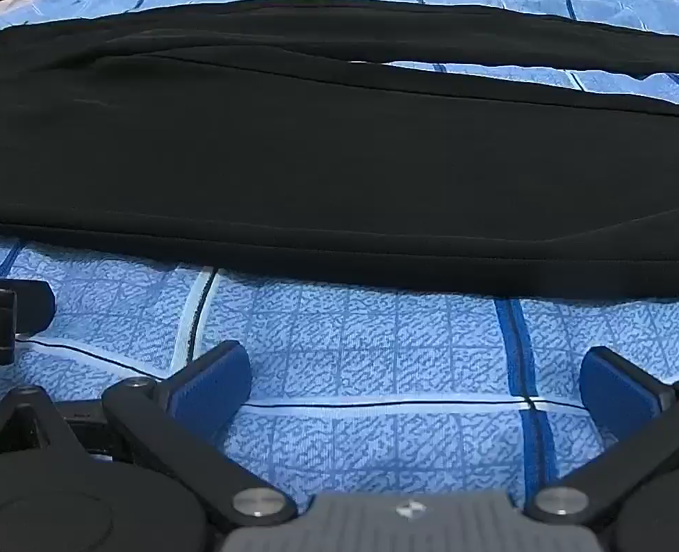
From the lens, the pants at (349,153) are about 10.2 in away.
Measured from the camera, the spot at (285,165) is 9.9 in away.
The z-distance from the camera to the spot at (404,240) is 7.2 in.
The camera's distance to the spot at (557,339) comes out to 6.2 in.
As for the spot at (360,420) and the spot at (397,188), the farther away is the spot at (397,188).
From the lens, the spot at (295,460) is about 5.2 in away.
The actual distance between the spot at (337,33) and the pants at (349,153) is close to 9.5 in.
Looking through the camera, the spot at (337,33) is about 17.4 in away.
